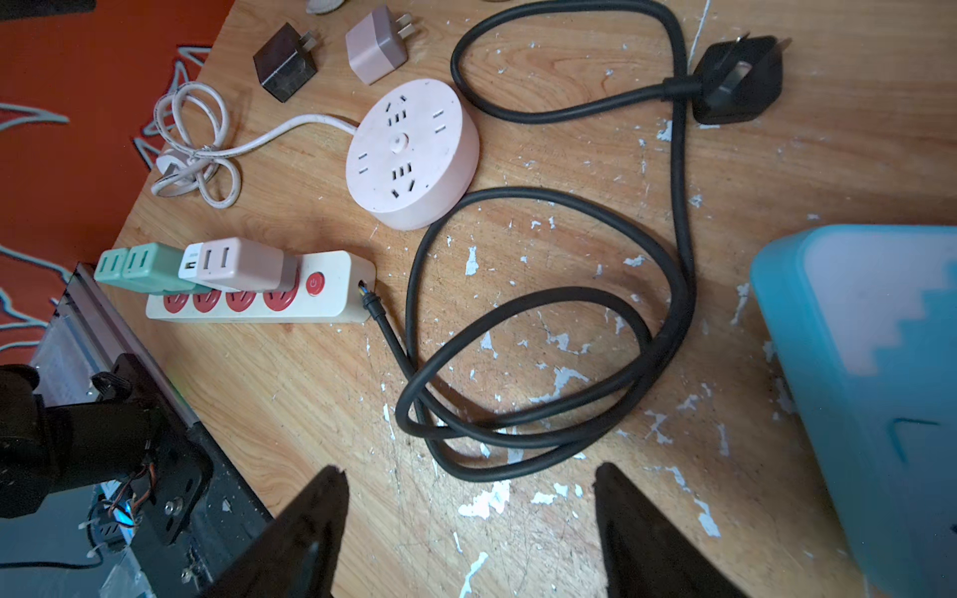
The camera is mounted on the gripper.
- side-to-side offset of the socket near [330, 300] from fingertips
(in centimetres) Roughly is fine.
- Something like 10 centimeters left.
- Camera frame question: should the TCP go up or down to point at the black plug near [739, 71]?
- Shift up, then it points at the black plug near [739, 71].
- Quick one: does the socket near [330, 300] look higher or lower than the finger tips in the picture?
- The socket near [330, 300] is higher in the picture.
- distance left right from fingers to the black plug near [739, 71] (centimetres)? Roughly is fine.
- About 13 centimeters right, I think.
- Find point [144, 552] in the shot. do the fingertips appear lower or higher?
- In the shot, the fingertips appear higher than point [144, 552].
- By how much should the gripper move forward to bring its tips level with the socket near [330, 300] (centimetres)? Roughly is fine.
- Approximately 15 centimeters.
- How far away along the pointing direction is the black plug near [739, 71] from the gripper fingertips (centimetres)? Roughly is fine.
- Something like 13 centimeters.
